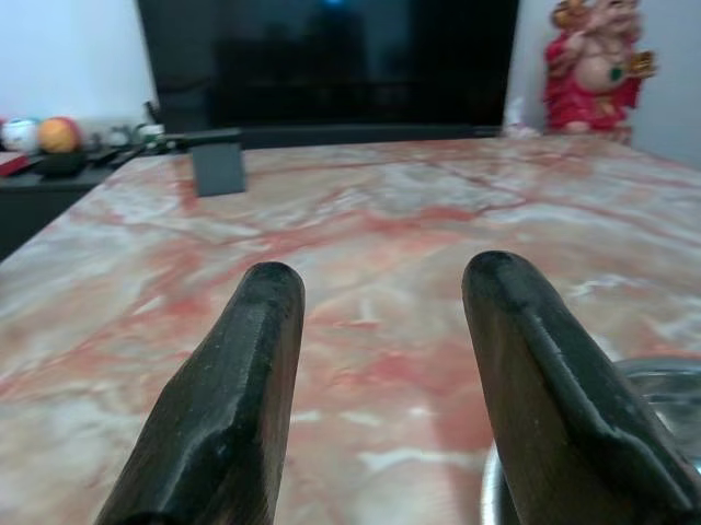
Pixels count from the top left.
| the surface at (579, 188) depth (from camera) | 58.3 cm. |
| closest between the surface at (620, 51) and the surface at (81, 485) | The surface at (81, 485). |
| the surface at (334, 475) camera range | 21.6 cm. |
